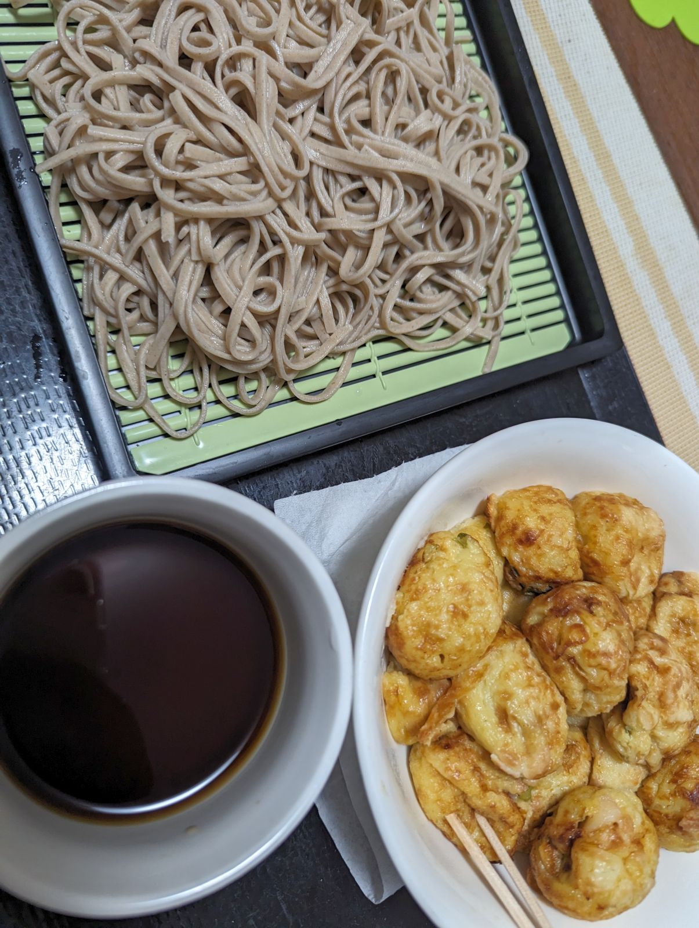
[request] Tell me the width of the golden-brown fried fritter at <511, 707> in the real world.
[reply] 4.1 centimeters
